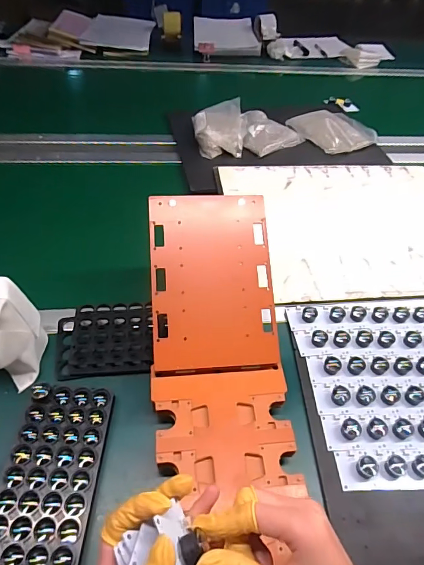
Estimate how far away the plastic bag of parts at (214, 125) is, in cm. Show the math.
Edge pixels: (236, 97), (237, 158)
Physical span ≈ 14.2 cm
Span in pixels = sqrt((237 - 236)^2 + (158 - 97)^2) = 61 px
Focal length ≈ 400 px
Distance from the camera = focal length * physical span / span in pixels = 400 * 14.2 / 61 = 93.1 cm
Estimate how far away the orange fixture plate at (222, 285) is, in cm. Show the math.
Edge pixels: (211, 195), (211, 371)
Physical span ≈ 23.3 cm
Span in pixels = 371 - 195 = 176 px
Distance from the camera = focal length * physical span / span in pixels = 400 * 23.3 / 176 = 53.0 cm
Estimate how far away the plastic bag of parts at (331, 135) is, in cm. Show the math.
Edge pixels: (285, 121), (377, 141)
Physical span ≈ 23.1 cm
Span in pixels = sqrt((377 - 285)^2 + (141 - 121)^2) = 94 px
Distance from the camera = focal length * physical span / span in pixels = 400 * 23.1 / 94 = 98.3 cm
